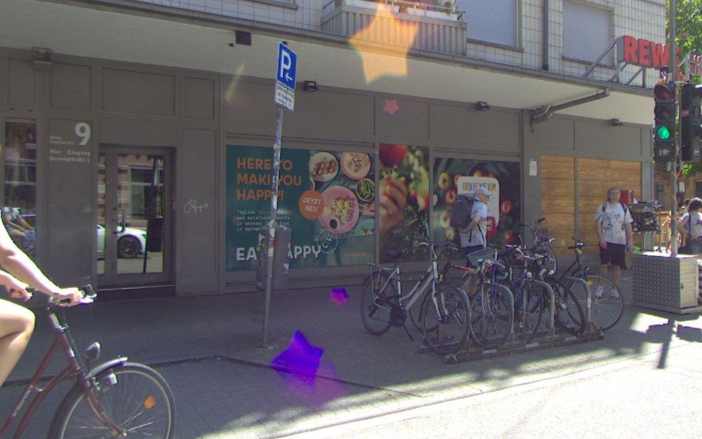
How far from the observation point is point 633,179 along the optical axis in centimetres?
1440

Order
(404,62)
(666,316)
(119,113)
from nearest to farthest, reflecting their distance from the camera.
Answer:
1. (666,316)
2. (119,113)
3. (404,62)

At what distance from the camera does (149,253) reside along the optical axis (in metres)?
12.6

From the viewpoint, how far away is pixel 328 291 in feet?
31.2

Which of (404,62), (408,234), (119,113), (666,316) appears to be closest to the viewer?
(666,316)

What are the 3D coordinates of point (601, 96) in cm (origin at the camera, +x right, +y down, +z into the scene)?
(503, -238, 1157)

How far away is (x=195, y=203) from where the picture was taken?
9.14m

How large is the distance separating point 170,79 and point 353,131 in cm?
324

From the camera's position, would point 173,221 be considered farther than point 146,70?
Yes

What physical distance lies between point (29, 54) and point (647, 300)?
9560 millimetres

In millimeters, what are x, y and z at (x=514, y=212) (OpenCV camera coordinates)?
(3472, -147, 12390)

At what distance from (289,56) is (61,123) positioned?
3869 millimetres

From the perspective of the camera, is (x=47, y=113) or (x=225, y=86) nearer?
(x=47, y=113)

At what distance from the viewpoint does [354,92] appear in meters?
10.5

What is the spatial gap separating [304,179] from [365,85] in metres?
2.01

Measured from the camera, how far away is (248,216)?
9.56m

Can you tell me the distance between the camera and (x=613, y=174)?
552 inches

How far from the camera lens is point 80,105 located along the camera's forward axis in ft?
27.2

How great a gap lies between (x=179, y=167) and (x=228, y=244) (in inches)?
56.7

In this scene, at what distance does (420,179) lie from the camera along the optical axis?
1120 cm

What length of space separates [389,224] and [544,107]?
14.3ft

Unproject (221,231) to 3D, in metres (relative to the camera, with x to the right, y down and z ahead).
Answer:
(-2.06, 0.18, 9.36)
